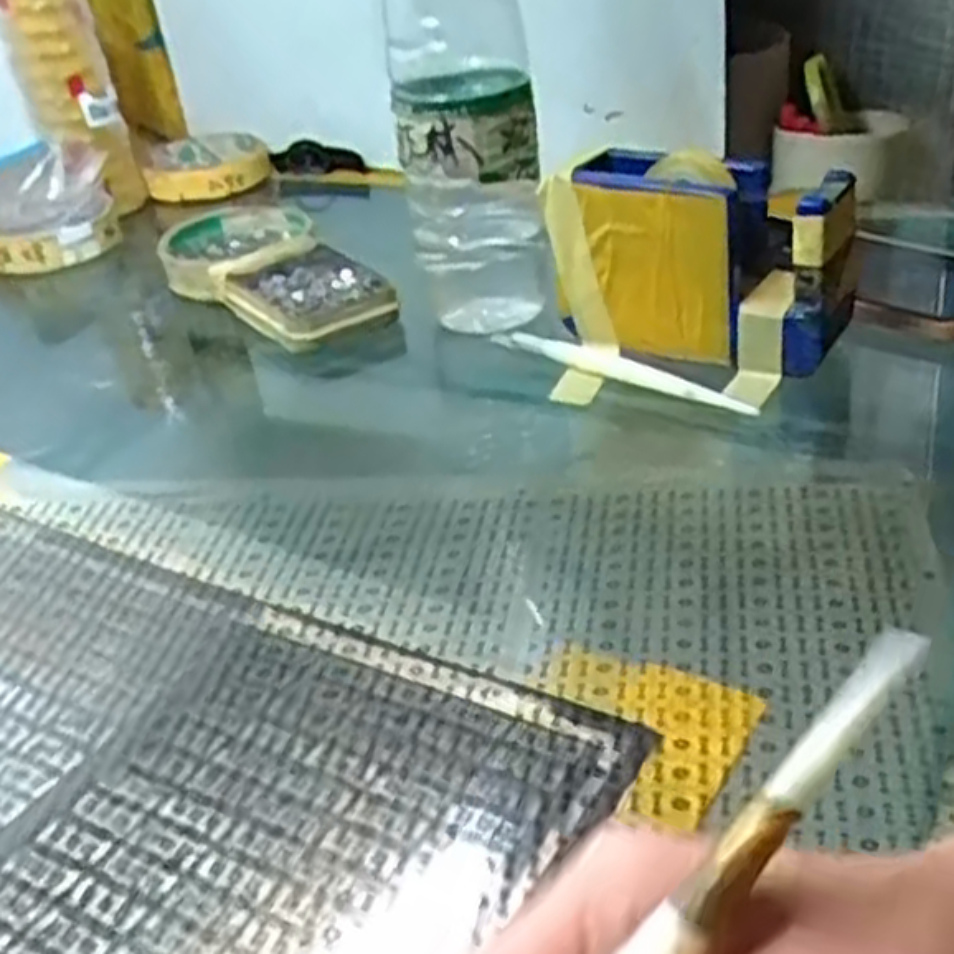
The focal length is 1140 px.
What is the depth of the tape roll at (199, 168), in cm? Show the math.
Edges: (142, 177), (270, 159)
Actual size ≈ 8.9 cm
Size in the image = √((270 - 142)² + (177 - 159)²) = 129 px
Distance from the camera = focal length × actual size / size in the image = 1140 × 8.9 / 129 = 78.7 cm
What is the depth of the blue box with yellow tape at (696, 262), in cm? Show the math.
Edges: (591, 262), (856, 264)
Actual size ≈ 12.0 cm
Size in the image = √((856 - 591)² + (264 - 262)²) = 265 px
Distance from the camera = focal length × actual size / size in the image = 1140 × 12.0 / 265 = 51.6 cm
